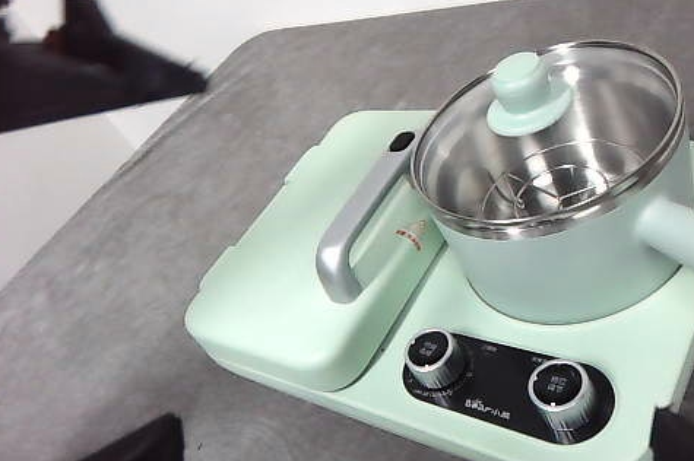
* **the lid at (x=569, y=127) left-right relation to gripper:** Right.
* **the pot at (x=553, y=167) lateral side relative to the gripper:** Right.
* **jaw tips to the lid at (x=569, y=127) forward along the gripper's pointing direction:** 0.29 meters.
* **remaining stroke from fingertips to the pot:** 0.29 meters.
